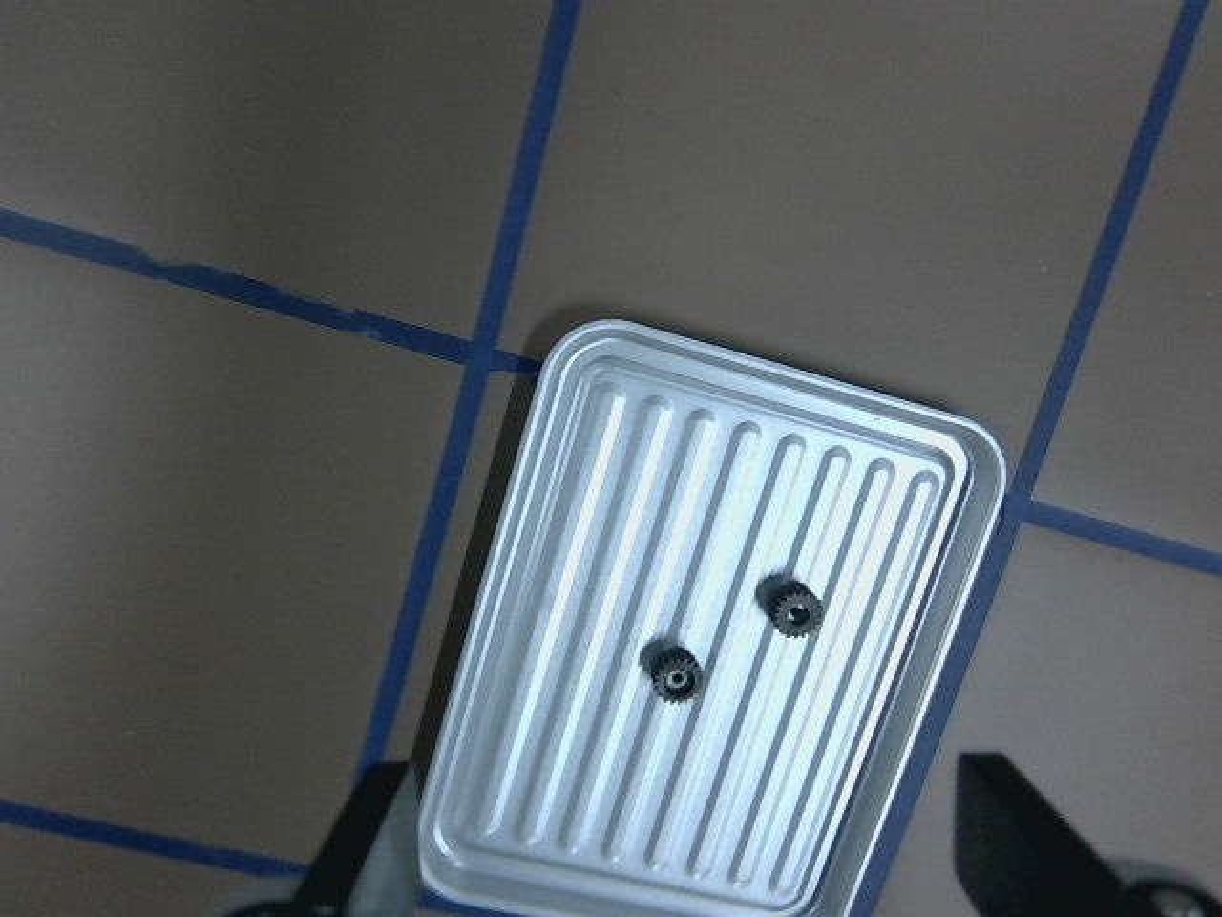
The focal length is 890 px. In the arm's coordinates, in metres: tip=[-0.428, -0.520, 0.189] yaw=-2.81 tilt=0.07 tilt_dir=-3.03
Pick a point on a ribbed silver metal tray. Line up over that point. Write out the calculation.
Ribbed silver metal tray: pixel (611, 478)
Spot straight below the gripper: (607, 532)
Offset right in the picture ≈ 0.003 m
Offset up in the picture ≈ 0.023 m
Picture right, in the arm's axes = (cos(yaw), sin(yaw)) = (cos(-2.81), sin(-2.81)) = (-0.946, -0.326)
Picture up, in the arm's axes = (-sin(yaw), cos(yaw)) = (0.326, -0.946)
Move = offset right × picture right + offset up × picture up = 0.003 × (-0.946, -0.326) + 0.023 × (0.326, -0.946) = (0.005, -0.023) m
Goal = tip + move = (-0.428, -0.520) + (0.005, -0.023) = (-0.423, -0.543) m
Distance to move = √(0.005² + (-0.023)²) = 0.024 m
Already lined up (within 0.02 m)? 0.024 ≥ 0.02, so no
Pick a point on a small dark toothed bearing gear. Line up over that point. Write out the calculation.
Small dark toothed bearing gear: pixel (674, 675)
Spot straight below the gripper: (607, 532)
Offset right in the picture ≈ 0.028 m
Offset up in the picture ≈ -0.064 m
Picture right, in the arm's axes = (cos(yaw), sin(yaw)) = (cos(-2.81), sin(-2.81)) = (-0.946, -0.326)
Picture up, in the arm's axes = (-sin(yaw), cos(yaw)) = (0.326, -0.946)
Move = offset right × picture right + offset up × picture up = 0.028 × (-0.946, -0.326) + (-0.064) × (0.326, -0.946) = (-0.047, 0.051) m
Goal = tip + move = (-0.428, -0.520) + (-0.047, 0.051) = (-0.475, -0.469) m
Distance to move = √((-0.047)² + 0.051²) = 0.069 m
Already lined up (within 0.02 m)? 0.069 ≥ 0.02, so no
